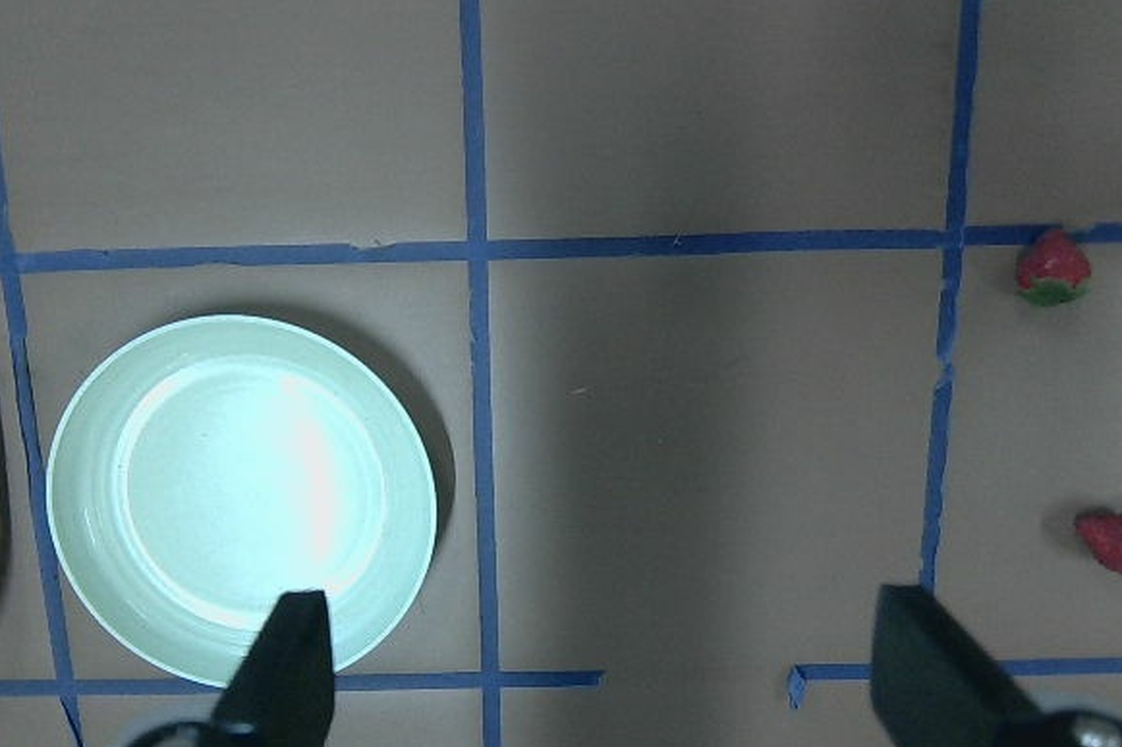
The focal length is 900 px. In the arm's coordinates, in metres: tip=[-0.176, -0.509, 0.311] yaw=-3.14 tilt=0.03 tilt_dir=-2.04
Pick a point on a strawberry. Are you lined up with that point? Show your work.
Strawberry: at (1053, 269)
Spot straight below the gripper: (563, 364)
Offset right in the picture ≈ 0.232 m
Offset up in the picture ≈ 0.047 m
Picture right, in the arm's axes = (cos(yaw), sin(yaw)) = (cos(-3.14), sin(-3.14)) = (-1.000, -0.002)
Picture up, in the arm's axes = (-sin(yaw), cos(yaw)) = (0.002, -1.000)
Move = offset right × picture right + offset up × picture up = 0.232 × (-1.000, -0.002) + 0.047 × (0.002, -1.000) = (-0.232, -0.047) m
Target = tip + move = (-0.176, -0.509) + (-0.232, -0.047) = (-0.408, -0.556) m
Length of the move = √((-0.232)² + (-0.047)²) = 0.237 m
Lined up (within 0.02 m)? 0.237 ≥ 0.02, so no
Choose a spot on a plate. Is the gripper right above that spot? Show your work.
Plate: at (238, 466)
Spot straight below the gripper: (563, 364)
Offset right in the picture ≈ -0.170 m
Offset up in the picture ≈ -0.052 m
Picture right, in the arm's axes = (cos(yaw), sin(yaw)) = (cos(-3.14), sin(-3.14)) = (-1.000, -0.002)
Picture up, in the arm's axes = (-sin(yaw), cos(yaw)) = (0.002, -1.000)
Move = offset right × picture right + offset up × picture up = -0.170 × (-1.000, -0.002) + (-0.052) × (0.002, -1.000) = (0.170, 0.052) m
Target = tip + move = (-0.176, -0.509) + (0.170, 0.052) = (-0.006, -0.457) m
Length of the move = √(0.170² + 0.052²) = 0.178 m
Lined up (within 0.02 m)? 0.178 ≥ 0.02, so no
